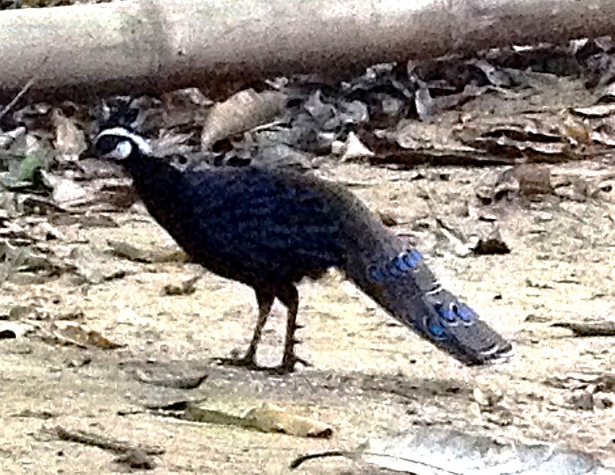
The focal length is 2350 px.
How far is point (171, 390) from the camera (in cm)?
227.7
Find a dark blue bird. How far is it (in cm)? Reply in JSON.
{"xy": [298, 245], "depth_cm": 223.5}
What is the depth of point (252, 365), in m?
2.310
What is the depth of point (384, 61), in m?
2.938
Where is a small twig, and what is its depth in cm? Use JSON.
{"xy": [102, 441], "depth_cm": 217.3}
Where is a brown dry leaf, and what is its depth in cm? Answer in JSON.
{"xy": [261, 420], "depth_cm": 220.3}
